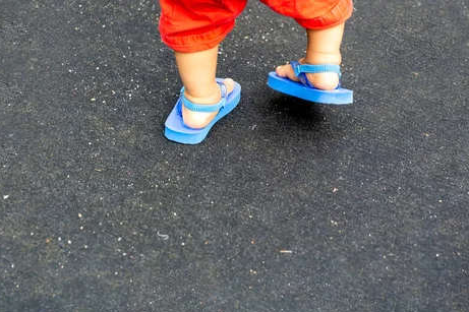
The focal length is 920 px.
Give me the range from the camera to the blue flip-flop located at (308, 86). The blue flip-flop located at (308, 86) sits about 1.47 meters away.
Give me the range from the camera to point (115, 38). Point (115, 38) sits about 1.66 meters away.
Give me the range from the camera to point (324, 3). Point (324, 3) sits about 1.35 meters away.
